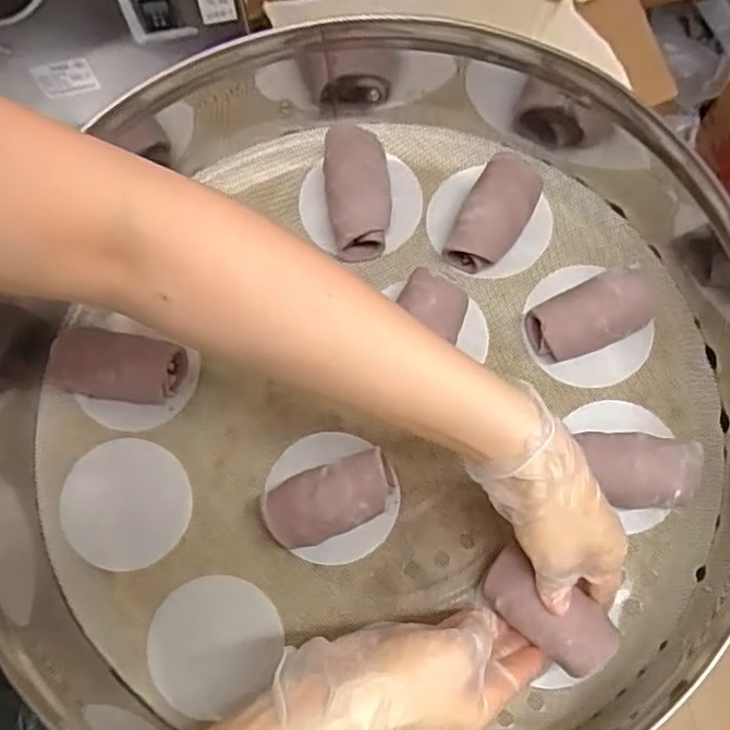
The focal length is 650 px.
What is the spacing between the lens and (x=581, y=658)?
1.200 ft

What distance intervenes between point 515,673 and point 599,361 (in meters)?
0.242

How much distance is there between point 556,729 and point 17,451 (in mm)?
437

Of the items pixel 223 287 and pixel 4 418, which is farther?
pixel 4 418

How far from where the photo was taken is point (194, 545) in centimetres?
46.3

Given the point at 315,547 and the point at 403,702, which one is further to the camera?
the point at 315,547

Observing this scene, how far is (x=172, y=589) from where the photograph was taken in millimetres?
455

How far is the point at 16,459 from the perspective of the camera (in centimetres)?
49.1

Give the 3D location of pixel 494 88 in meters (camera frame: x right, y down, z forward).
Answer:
(0.115, -0.237, 0.617)

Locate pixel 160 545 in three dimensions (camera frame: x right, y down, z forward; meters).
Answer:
(-0.149, 0.134, 0.463)

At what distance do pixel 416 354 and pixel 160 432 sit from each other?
264 millimetres

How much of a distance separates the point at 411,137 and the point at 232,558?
36.4cm

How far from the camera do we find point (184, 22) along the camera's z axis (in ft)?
2.001

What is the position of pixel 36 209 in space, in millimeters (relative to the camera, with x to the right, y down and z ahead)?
(-124, -56, 262)

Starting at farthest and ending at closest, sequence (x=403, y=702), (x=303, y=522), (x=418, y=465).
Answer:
(x=418, y=465)
(x=303, y=522)
(x=403, y=702)

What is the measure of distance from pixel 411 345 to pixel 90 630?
1.072 feet

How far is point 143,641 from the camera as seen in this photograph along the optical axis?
1.457 feet

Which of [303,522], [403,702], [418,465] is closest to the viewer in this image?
[403,702]

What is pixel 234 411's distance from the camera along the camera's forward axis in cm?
49.9

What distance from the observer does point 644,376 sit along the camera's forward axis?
48.6 cm

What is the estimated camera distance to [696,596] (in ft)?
1.340

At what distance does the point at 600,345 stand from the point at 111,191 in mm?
350

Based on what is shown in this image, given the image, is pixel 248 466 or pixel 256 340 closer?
pixel 256 340
